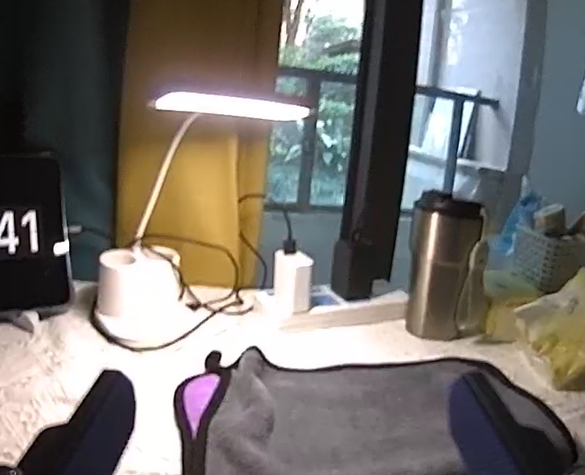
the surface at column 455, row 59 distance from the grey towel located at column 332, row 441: 2779 mm.
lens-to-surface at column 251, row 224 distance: 595 mm.
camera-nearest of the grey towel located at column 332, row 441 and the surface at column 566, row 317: The grey towel located at column 332, row 441.
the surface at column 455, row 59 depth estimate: 2688 mm.
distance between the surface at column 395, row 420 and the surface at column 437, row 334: 195 mm.
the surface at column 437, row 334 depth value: 557 mm.
